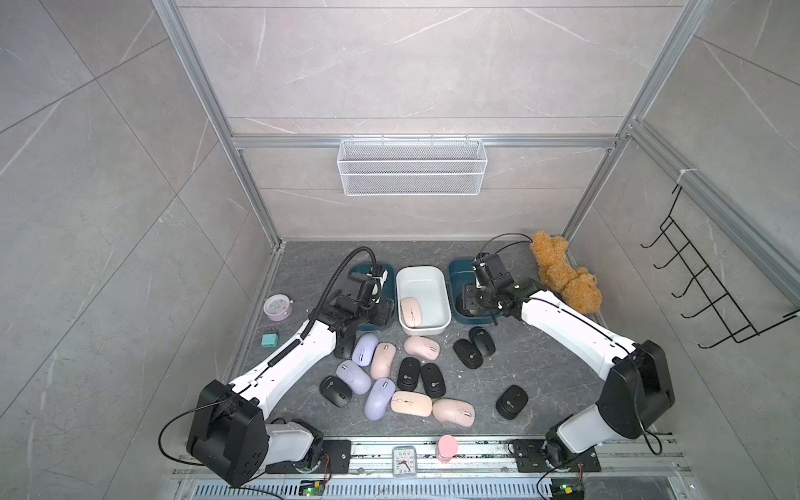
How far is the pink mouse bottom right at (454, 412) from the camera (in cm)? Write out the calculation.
Edge pixels: (433, 405), (474, 418)
Real span ≈ 11.0 cm
Span in pixels = √((474 − 433)² + (418 − 405)²) = 43 px
Focal length ≈ 300 px
Distance = focal length × real span ÷ span in pixels = 300 × 11.0 ÷ 43 = 76.7 cm
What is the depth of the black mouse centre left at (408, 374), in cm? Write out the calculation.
Edge pixels: (408, 357), (408, 390)
Real span ≈ 9.3 cm
Span in pixels = 390 − 357 = 33 px
Distance = focal length × real span ÷ span in pixels = 300 × 9.3 ÷ 33 = 84.5 cm
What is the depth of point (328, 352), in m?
0.568
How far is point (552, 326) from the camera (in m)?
0.553
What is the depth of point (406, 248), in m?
1.209
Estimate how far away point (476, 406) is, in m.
0.826
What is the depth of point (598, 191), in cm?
106.9
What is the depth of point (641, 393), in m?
0.435
